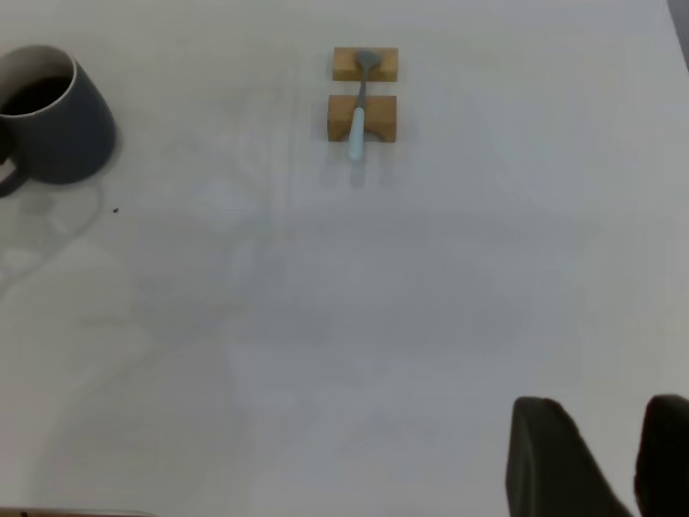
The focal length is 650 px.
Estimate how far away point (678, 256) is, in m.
0.528
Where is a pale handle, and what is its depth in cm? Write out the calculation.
Pixel: (355, 151)
Endpoints: (355, 161), (357, 108)
Apparent span = √((357 - 355)² + (161 - 108)²) = 53 px
Physical span ≈ 4.7 cm
Distance from the camera = focal length × physical span / apparent span = 650 × 4.7 / 53 = 57.6 cm
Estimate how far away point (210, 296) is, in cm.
51.7
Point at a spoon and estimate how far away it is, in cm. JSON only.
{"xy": [367, 58], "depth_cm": 62.6}
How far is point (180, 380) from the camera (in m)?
0.483
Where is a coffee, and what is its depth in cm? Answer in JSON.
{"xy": [44, 92], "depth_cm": 56.4}
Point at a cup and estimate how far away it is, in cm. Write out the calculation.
Pixel: (58, 134)
Endpoints: (58, 49), (58, 184)
Apparent span = 184 - 49 = 135 px
Physical span ≈ 11.1 cm
Distance from the camera = focal length × physical span / apparent span = 650 × 11.1 / 135 = 53.4 cm
